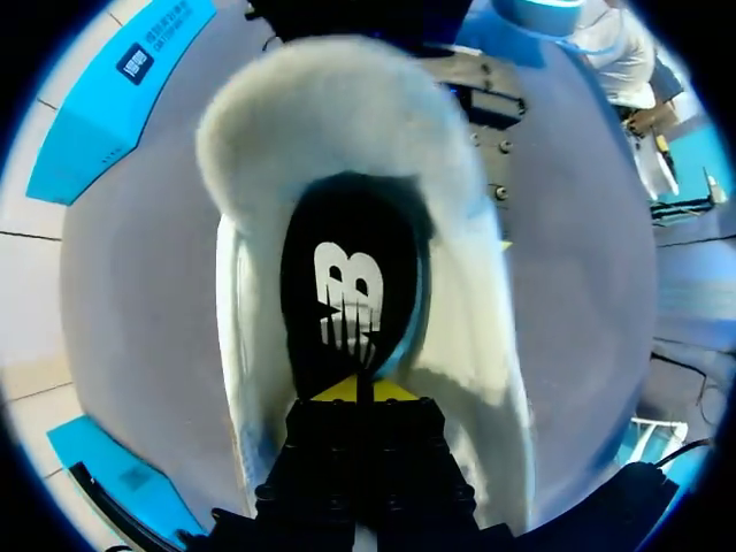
which nearer the spot at (488,119) vs the spot at (205,267):
The spot at (488,119)
the spot at (181,293) camera range:
5.9 inches
the spot at (527,288) distance from lens:
5.6 inches
the spot at (564,257) camera depth:
5.6 inches
